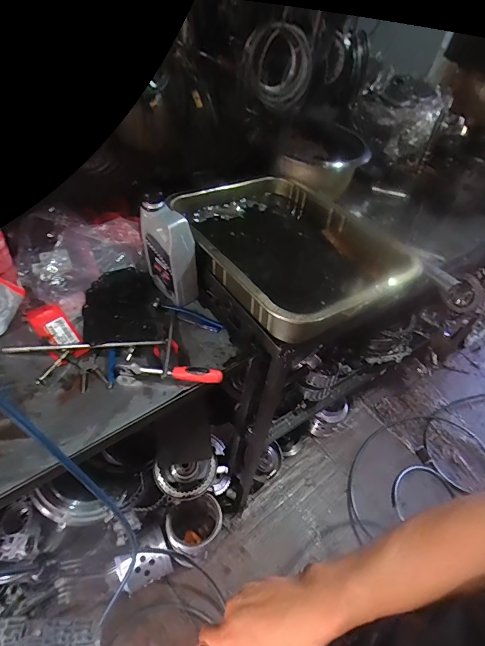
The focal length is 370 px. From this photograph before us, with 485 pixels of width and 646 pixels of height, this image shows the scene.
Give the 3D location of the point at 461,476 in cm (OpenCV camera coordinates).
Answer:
(80.9, 56.8, 137.3)

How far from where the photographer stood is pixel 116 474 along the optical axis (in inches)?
34.17

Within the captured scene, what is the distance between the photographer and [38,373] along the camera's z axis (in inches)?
26.88

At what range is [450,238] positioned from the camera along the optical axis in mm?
1053

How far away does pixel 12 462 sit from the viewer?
563 millimetres

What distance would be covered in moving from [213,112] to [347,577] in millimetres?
842

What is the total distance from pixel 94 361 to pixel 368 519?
3.495ft

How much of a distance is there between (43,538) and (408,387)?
54.94 inches

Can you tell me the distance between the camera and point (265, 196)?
1.025 meters

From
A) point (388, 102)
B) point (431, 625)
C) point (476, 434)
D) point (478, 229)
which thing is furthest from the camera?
point (476, 434)

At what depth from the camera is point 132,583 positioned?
1021mm

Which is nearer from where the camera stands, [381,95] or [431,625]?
[431,625]

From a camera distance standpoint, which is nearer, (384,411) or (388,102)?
(388,102)

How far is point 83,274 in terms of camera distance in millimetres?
856

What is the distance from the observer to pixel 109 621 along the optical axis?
1.054 m

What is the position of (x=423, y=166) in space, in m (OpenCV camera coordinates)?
(0.567, -0.491, 1.161)

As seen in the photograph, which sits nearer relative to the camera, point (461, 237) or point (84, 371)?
point (84, 371)

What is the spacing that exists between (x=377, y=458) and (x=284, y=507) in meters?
0.386

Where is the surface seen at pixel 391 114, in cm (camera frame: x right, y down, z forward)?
(48.6, -68.2, 121.1)

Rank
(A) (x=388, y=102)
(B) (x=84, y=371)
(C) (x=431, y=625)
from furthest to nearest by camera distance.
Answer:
(A) (x=388, y=102) → (B) (x=84, y=371) → (C) (x=431, y=625)

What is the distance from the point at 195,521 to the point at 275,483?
303mm

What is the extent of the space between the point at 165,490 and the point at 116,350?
14.80 inches

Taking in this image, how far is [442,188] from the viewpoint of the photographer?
106.5 cm
